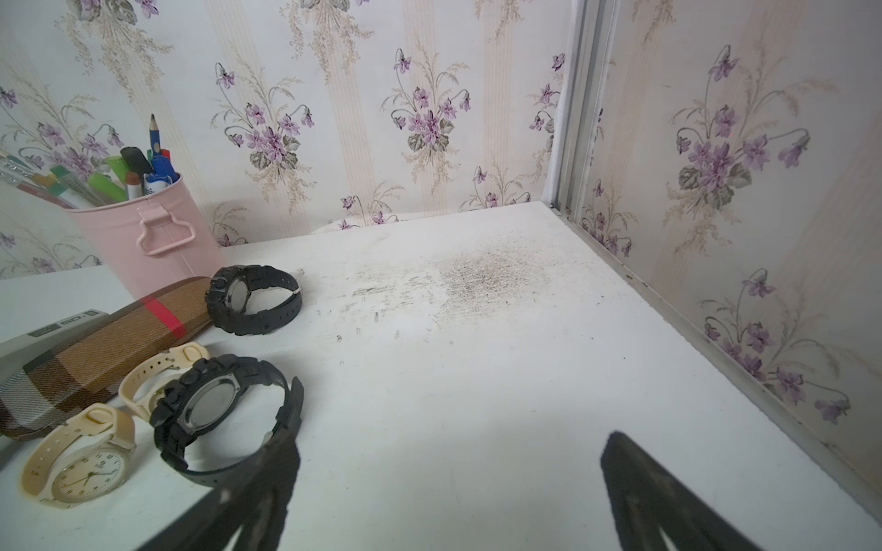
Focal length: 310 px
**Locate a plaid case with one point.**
column 95, row 352

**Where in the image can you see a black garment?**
This image doesn't seem to have a black garment in it.

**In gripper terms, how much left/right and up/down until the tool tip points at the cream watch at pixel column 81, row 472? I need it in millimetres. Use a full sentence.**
The horizontal and vertical correction to target the cream watch at pixel column 81, row 472 is 217 mm left and 93 mm down.

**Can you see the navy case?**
No

